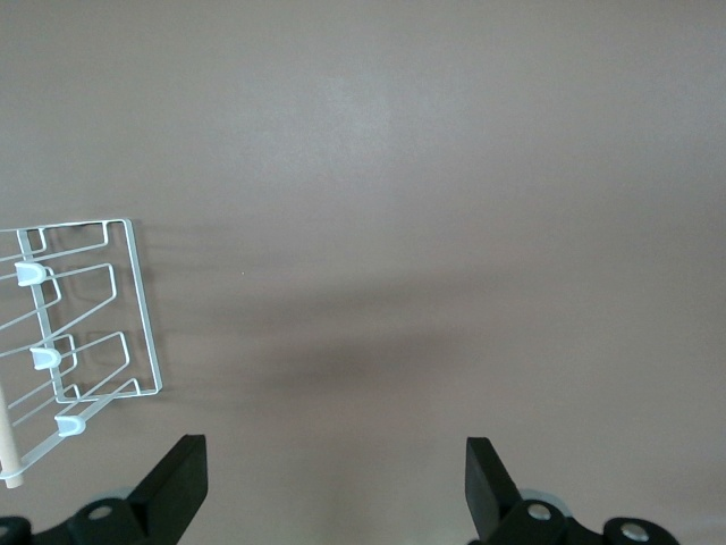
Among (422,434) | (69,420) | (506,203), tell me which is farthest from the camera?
(422,434)

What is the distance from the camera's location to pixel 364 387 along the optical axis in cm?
57.9

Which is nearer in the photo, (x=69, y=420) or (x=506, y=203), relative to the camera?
(x=69, y=420)

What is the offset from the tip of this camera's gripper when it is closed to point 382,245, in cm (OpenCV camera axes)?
(3.0, -10.1, 38.0)

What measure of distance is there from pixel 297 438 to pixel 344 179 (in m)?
0.346

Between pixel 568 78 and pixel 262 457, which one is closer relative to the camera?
pixel 568 78

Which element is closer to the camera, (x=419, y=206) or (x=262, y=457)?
(x=419, y=206)

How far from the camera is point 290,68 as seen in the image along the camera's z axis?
50.4 cm

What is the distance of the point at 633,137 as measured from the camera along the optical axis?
52.6 cm

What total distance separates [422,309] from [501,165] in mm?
201

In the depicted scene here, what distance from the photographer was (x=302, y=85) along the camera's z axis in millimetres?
508

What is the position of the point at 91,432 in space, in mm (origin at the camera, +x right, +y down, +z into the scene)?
(-368, 207, 583)

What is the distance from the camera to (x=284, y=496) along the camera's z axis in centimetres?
60.7

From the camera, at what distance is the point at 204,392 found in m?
0.575

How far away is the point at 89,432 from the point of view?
1.913 ft

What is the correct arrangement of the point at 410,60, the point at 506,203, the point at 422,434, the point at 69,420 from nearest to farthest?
the point at 69,420, the point at 410,60, the point at 506,203, the point at 422,434

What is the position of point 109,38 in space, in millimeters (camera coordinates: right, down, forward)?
(-291, -271, 493)

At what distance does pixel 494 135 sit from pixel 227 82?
318mm

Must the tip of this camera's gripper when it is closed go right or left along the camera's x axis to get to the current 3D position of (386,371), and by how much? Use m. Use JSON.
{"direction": "right", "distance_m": 0.036}

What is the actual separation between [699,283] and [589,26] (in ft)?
1.143

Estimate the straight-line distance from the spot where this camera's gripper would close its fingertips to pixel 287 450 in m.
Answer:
0.472

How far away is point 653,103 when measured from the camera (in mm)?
519

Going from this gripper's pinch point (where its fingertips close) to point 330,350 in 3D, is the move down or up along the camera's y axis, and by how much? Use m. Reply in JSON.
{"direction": "down", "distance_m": 0.032}

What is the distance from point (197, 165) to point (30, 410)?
0.393 m

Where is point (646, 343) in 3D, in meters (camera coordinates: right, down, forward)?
(0.369, 0.087, 0.576)

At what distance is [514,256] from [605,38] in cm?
27.0

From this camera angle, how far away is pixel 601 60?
1.671ft
